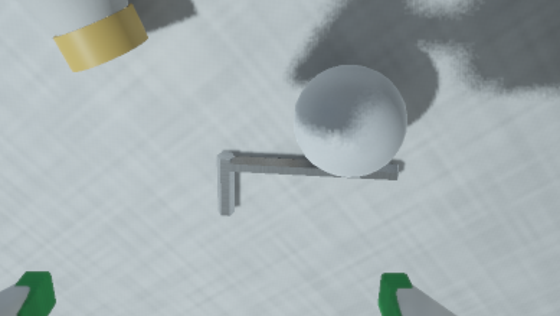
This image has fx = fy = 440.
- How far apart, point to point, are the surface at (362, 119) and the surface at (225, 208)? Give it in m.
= 0.090
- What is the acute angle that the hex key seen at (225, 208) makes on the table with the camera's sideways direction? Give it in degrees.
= 3
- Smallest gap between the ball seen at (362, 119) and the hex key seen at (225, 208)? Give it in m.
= 0.012
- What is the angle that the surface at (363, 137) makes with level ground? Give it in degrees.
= 12
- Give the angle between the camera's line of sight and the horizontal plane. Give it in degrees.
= 59
